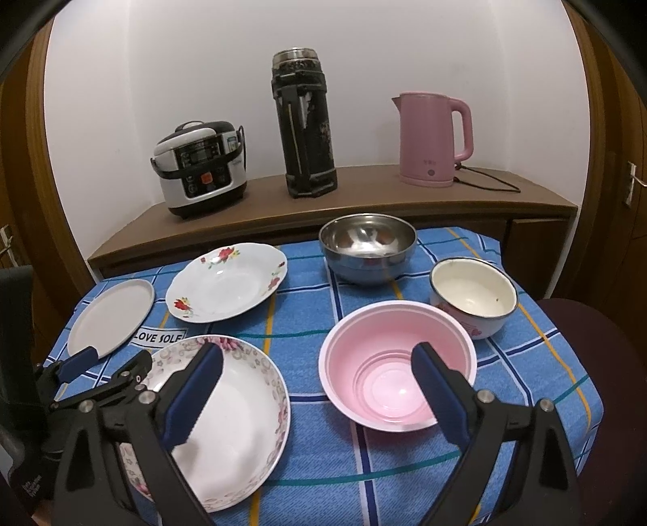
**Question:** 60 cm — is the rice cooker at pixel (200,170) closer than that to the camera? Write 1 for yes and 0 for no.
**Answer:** 1

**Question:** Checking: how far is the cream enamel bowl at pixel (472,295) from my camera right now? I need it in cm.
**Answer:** 25.7 cm.

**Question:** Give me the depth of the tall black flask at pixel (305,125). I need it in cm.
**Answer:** Roughly 41.6 cm.

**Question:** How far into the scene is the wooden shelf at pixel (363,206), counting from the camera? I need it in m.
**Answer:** Roughly 0.429 m.

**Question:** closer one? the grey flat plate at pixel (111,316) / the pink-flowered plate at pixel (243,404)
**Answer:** The nearer one is the pink-flowered plate.

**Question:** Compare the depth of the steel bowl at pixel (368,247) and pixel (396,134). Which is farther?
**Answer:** I think pixel (396,134).

